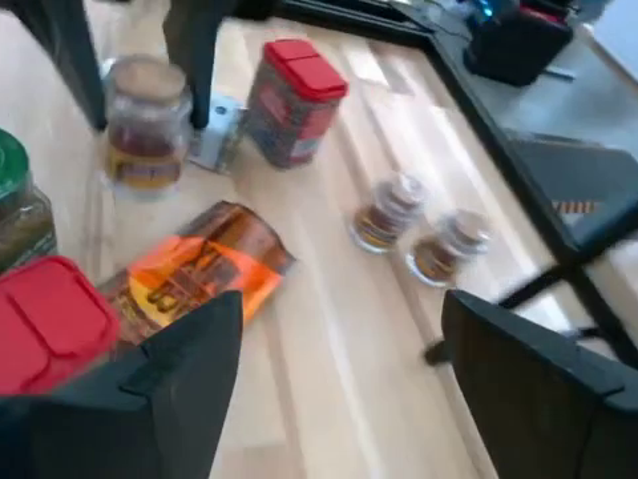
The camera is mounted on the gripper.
Operator: remaining gripper advance to the seasoning jar at x=149, y=97?
Robot: Approximately 8.7 cm.
Operator: How far forward is the orange-red packet, measured from the fingertips along where the gripper points?
Robot: Something like 15.5 cm.
Operator: With respect to the gripper, is the orange-red packet located on the left or on the right?
Robot: Should be left.
Operator: What's the camera's distance to the red lid at x=302, y=67?
Robot: I'd estimate 32.0 cm.
Operator: To point the jaws dead-on at the seasoning jar at x=149, y=97, how much should they move horizontally and vertically in the end effector's frame?
Robot: 7.4 cm left and 4.7 cm up should do it.
Operator: In the image, to point at the red lid at x=302, y=67, up or down for the end effector?
Robot: The answer is up.
Operator: How far to the left or right of where the gripper is pointing is the red lid at x=302, y=67?
Robot: 1.3 cm left or so.
